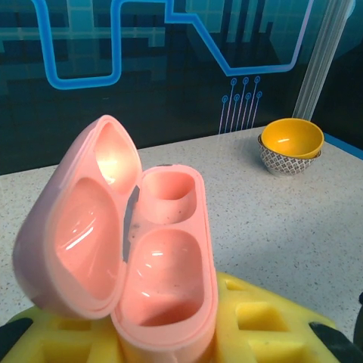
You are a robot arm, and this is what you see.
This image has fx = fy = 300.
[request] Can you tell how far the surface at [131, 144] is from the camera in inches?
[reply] 3.4 in.
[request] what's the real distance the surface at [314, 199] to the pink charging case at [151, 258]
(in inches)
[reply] 21.2 in.
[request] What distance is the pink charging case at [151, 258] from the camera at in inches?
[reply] 2.6 in.
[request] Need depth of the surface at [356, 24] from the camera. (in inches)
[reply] 27.7 in.
